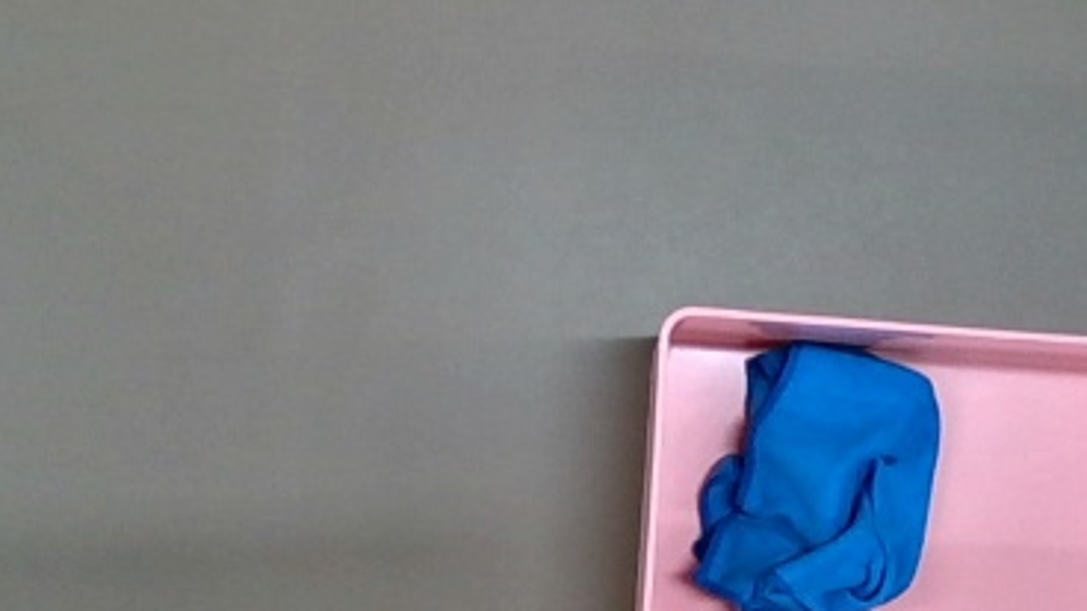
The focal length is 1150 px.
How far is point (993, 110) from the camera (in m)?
0.619
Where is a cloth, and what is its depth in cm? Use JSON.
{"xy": [810, 518], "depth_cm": 58.7}
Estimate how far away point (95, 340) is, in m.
0.604
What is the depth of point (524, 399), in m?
0.619
